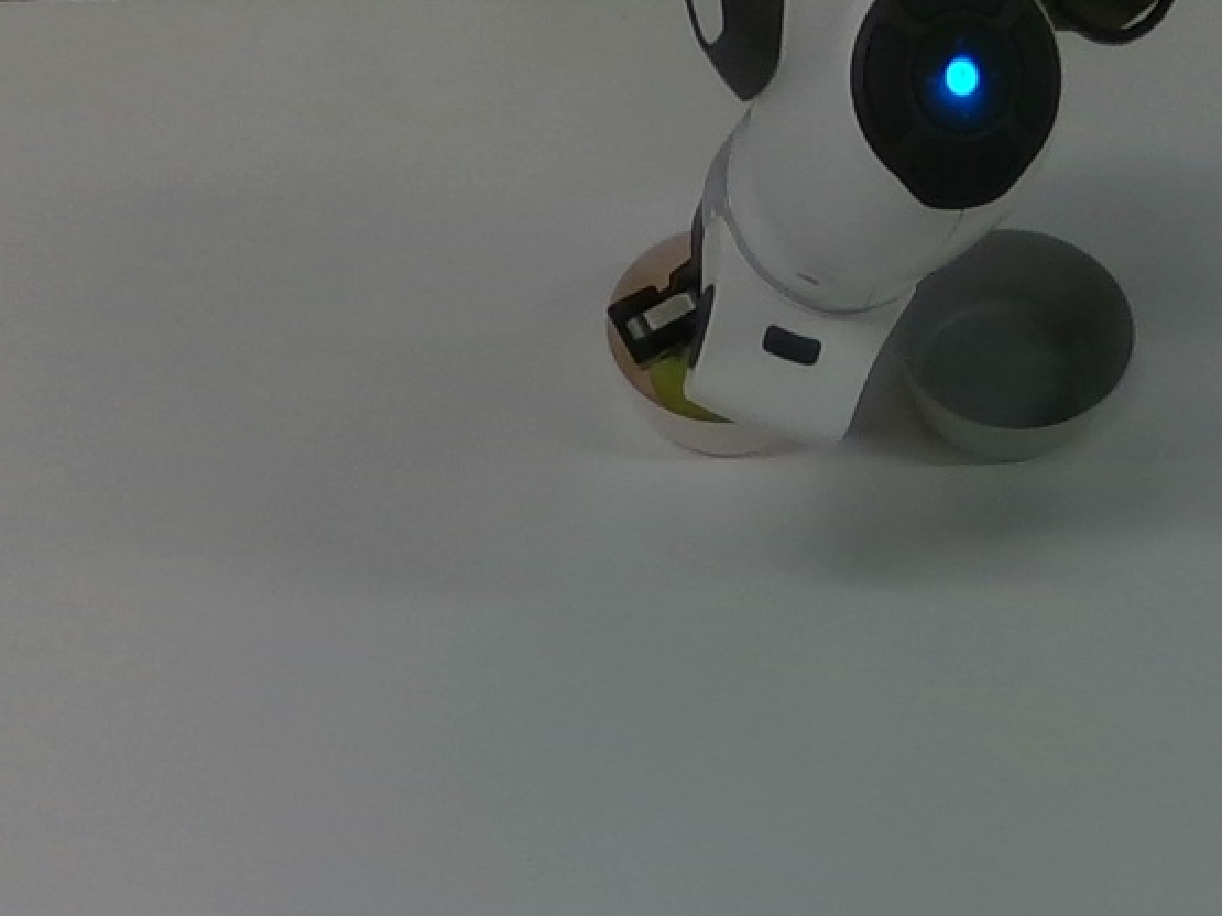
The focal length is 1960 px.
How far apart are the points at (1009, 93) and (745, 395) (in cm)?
17.4
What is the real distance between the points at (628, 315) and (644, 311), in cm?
0.7
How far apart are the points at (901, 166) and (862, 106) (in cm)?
2.1
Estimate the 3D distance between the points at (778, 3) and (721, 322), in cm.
13.1
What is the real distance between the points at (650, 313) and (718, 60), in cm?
17.8
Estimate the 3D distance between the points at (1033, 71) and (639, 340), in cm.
27.0
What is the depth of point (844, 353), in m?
0.74
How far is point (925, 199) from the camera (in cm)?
60.6
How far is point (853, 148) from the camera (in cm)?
59.7
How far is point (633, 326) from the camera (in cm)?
82.8
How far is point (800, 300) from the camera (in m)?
0.72
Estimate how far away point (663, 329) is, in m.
0.84
